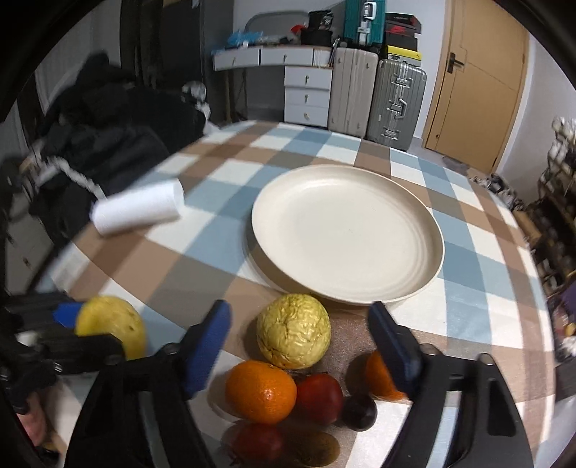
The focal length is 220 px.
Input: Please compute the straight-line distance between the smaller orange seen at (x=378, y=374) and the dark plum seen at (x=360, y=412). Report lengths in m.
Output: The real-world distance between the smaller orange seen at (x=378, y=374) and the dark plum seen at (x=360, y=412) is approximately 0.026 meters.
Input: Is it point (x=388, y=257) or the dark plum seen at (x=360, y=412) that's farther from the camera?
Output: When point (x=388, y=257) and the dark plum seen at (x=360, y=412) are compared by camera distance, the farther is point (x=388, y=257).
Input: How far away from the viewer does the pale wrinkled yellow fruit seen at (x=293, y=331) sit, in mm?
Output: Relative to the camera, the pale wrinkled yellow fruit seen at (x=293, y=331) sits at a depth of 117 millimeters.
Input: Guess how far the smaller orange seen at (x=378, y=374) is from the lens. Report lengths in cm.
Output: From the lens, the smaller orange seen at (x=378, y=374) is about 11.2 centimeters away.
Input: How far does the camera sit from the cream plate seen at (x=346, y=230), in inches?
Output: From where the picture was taken, the cream plate seen at (x=346, y=230) is about 9.0 inches away.
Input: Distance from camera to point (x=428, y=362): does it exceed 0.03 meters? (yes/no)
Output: Yes
